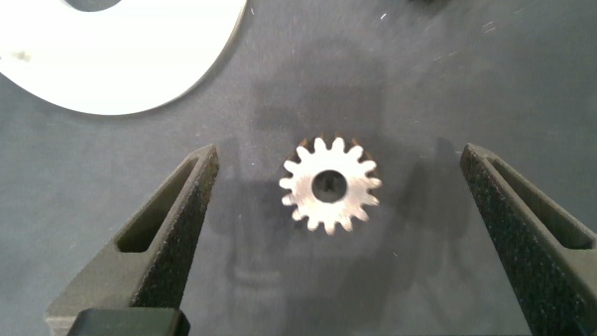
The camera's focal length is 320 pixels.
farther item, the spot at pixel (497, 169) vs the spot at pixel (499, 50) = the spot at pixel (499, 50)
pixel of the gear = (329, 184)
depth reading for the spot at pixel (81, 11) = 14.6 centimetres
